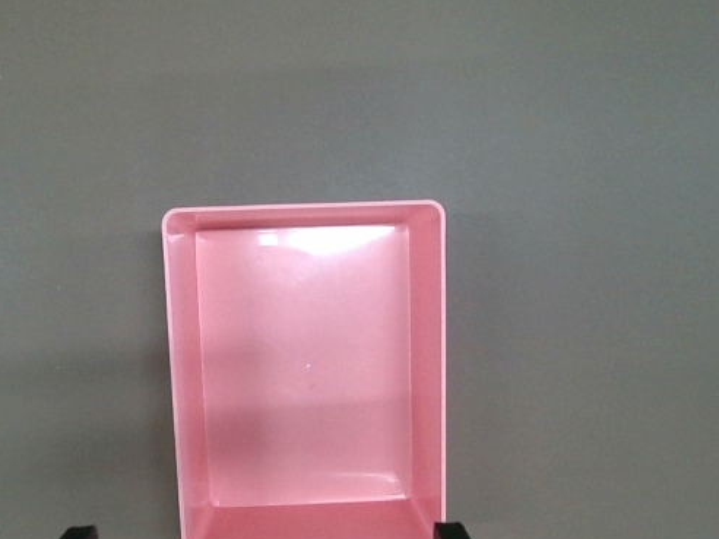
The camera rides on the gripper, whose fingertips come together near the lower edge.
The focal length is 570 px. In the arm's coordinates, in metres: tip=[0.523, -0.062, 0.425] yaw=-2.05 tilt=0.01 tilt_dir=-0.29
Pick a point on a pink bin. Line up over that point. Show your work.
Pink bin: pixel (306, 307)
Going straight down, the gripper lands at: (291, 342)
Offset right in the picture ≈ 0.016 m
Offset up in the picture ≈ 0.037 m
Picture right, in the arm's axes = (cos(yaw), sin(yaw)) = (cos(-2.05), sin(-2.05)) = (-0.461, -0.887)
Picture up, in the arm's axes = (-sin(yaw), cos(yaw)) = (0.887, -0.461)
Move = offset right × picture right + offset up × picture up = 0.016 × (-0.461, -0.887) + 0.037 × (0.887, -0.461) = (0.025, -0.031) m
New position = tip + move = (0.523, -0.062) + (0.025, -0.031) = (0.548, -0.093) m
Distance to move = √(0.025² + (-0.031)²) = 0.040 m
Lined up already (within 0.02 m)? 0.040 ≥ 0.02, so no
